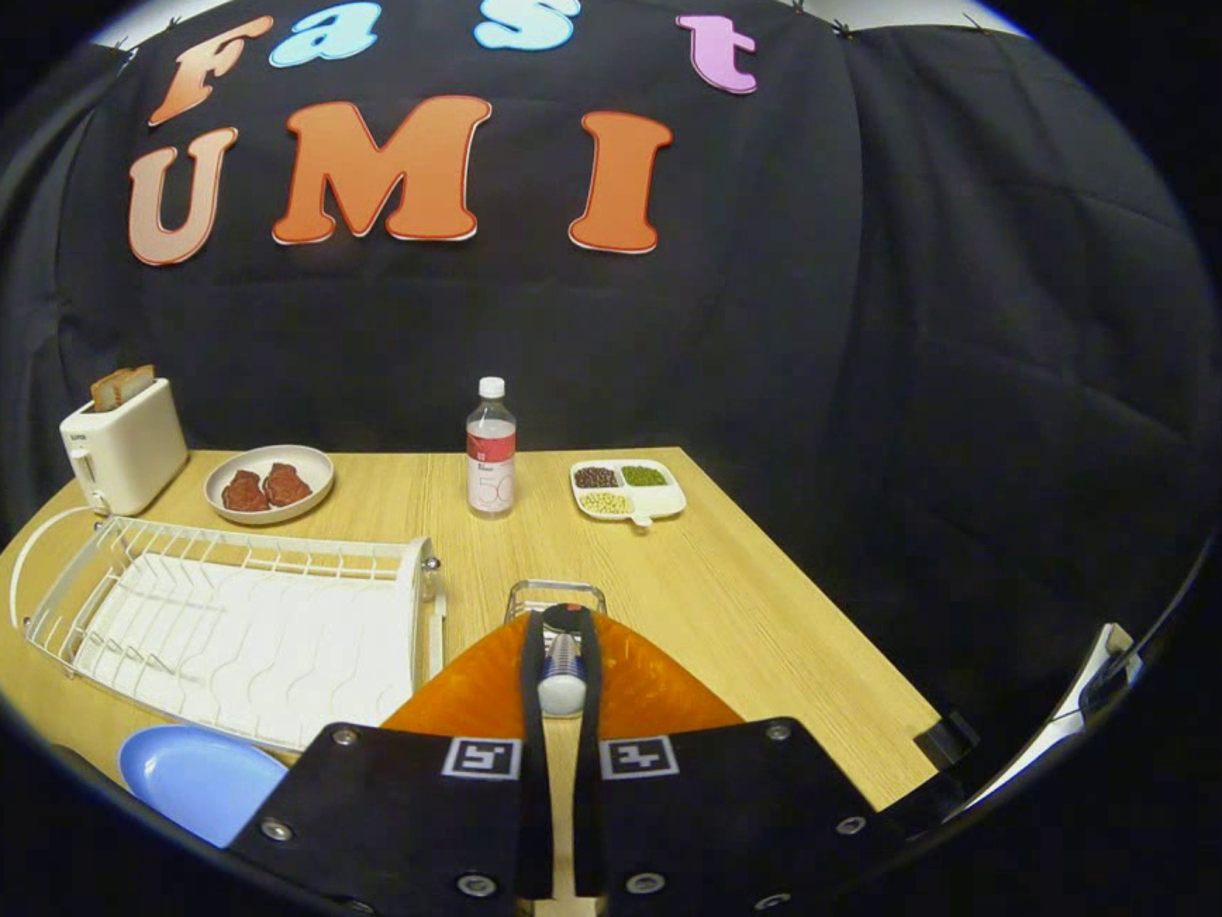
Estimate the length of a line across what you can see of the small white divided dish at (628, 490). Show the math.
Real size ≈ 15.4 cm
Edge pixels: (573, 493), (683, 493)
Size in pixels = 683 - 573 = 110 px
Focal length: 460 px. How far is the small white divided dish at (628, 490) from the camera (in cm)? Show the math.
Depth = focal length · real size / size in pixels = 460 · 15.4 / 110 = 64.4 cm
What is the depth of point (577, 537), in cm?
54.2
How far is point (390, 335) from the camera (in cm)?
70.3
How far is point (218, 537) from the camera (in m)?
0.338
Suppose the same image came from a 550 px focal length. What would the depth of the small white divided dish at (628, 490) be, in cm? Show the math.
Depth = focal length · real size / size in pixels = 550 · 15.4 / 110 = 77.0 cm
